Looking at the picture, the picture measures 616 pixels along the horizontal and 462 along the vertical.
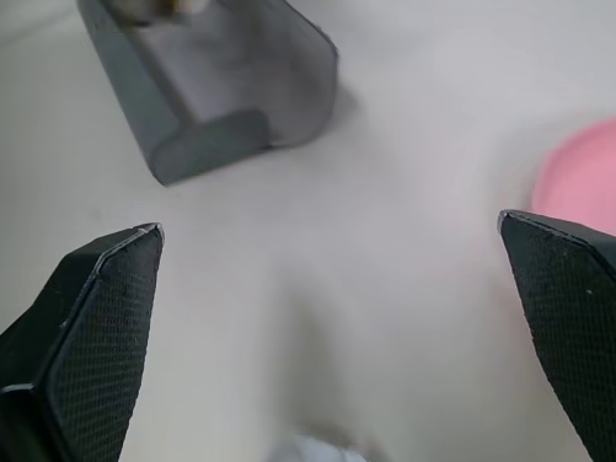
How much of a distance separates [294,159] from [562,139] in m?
0.137

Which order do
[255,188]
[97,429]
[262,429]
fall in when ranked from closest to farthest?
[97,429] < [262,429] < [255,188]

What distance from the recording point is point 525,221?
9.5 centimetres

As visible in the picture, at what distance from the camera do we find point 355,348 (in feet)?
0.574

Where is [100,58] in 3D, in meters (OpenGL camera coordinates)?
(-0.110, 0.091, -0.245)

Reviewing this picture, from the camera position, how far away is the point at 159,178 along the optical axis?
0.690 feet

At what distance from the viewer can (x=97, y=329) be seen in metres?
0.067

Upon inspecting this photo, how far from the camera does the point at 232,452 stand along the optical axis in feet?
0.483

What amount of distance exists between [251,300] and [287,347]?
0.074ft

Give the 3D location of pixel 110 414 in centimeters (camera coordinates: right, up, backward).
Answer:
(-2.9, -2.7, -7.1)

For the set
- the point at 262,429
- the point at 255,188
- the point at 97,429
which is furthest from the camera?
the point at 255,188

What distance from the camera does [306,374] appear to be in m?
0.167

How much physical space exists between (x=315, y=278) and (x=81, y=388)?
0.437 feet

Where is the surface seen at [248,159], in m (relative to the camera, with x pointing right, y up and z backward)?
(-0.028, 0.035, -0.230)

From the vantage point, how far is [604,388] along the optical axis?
0.237 ft

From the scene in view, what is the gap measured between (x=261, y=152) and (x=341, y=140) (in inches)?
1.62

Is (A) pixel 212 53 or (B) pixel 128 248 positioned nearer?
(B) pixel 128 248

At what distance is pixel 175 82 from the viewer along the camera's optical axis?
235mm

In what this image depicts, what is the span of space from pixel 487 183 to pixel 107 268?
19.3cm

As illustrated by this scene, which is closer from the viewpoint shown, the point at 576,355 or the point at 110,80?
the point at 576,355

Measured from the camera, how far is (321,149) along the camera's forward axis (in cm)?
23.8

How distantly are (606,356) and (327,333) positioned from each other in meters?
0.114

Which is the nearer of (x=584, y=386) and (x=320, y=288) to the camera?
(x=584, y=386)
